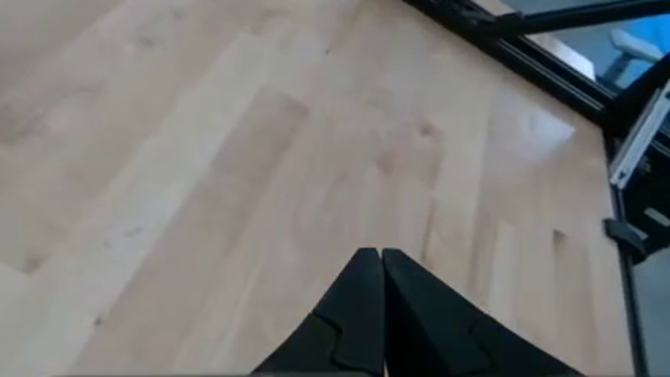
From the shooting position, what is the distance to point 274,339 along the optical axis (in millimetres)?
336

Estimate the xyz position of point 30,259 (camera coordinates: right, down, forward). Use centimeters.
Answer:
(-17.7, 4.1, 29.5)

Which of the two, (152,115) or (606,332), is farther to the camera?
(606,332)

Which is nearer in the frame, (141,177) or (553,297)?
(141,177)

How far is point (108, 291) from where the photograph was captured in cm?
30.6

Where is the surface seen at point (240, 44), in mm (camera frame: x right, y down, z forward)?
(-89, -137, 482)

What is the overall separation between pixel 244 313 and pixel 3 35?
0.27 metres

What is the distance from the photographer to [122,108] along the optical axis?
0.38 metres

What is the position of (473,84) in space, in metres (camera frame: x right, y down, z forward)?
(0.171, -0.129, 0.633)

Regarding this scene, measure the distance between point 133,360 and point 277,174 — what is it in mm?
178

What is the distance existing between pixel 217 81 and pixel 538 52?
502 mm

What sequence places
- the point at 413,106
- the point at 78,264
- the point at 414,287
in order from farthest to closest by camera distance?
the point at 413,106
the point at 78,264
the point at 414,287

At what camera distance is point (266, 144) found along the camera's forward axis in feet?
1.40

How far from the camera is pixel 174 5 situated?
1.545 feet

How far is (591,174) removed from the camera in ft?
2.09

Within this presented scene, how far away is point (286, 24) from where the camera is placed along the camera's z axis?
1.746ft

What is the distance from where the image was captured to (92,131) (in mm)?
359

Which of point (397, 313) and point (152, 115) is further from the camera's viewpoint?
point (152, 115)

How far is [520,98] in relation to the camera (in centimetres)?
66.6

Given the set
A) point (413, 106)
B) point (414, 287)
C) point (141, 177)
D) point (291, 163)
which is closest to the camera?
point (414, 287)

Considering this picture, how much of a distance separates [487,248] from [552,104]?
0.32m

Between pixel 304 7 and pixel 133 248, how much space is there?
0.35 meters

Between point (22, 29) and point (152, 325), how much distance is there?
0.25 meters
